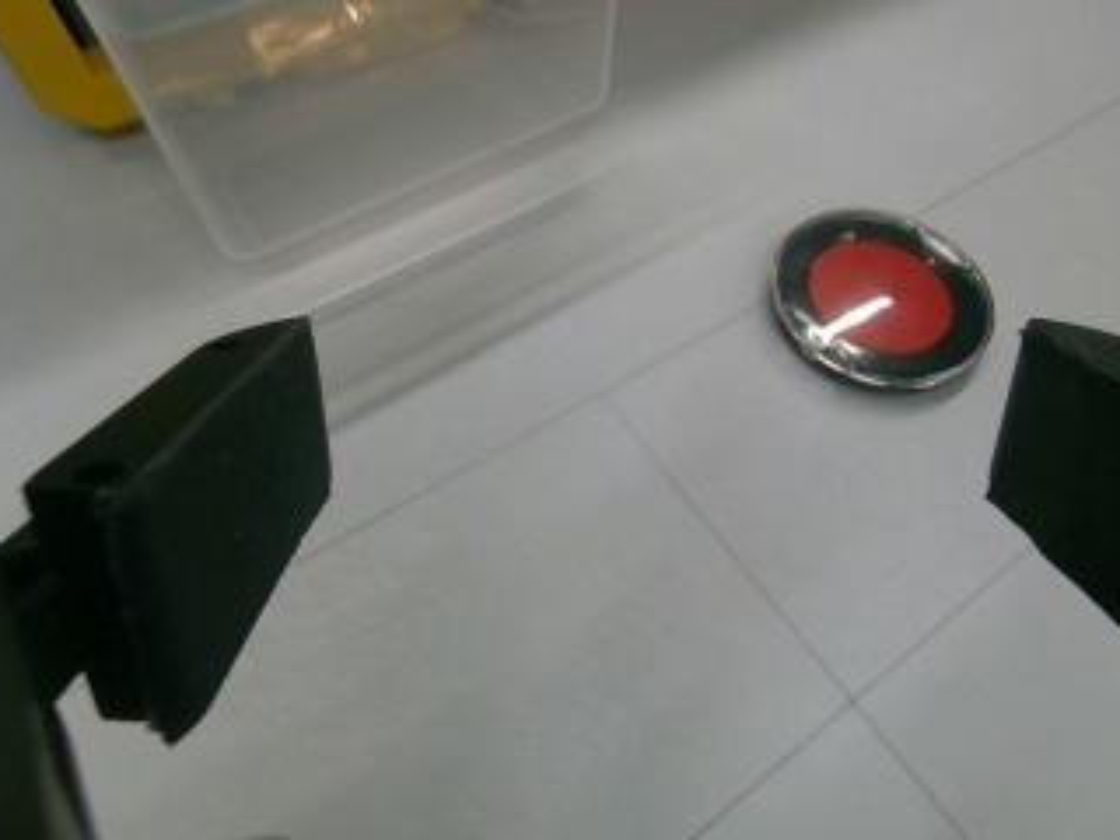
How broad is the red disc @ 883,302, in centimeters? 3.9 centimeters
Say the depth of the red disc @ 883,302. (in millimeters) 209 millimeters
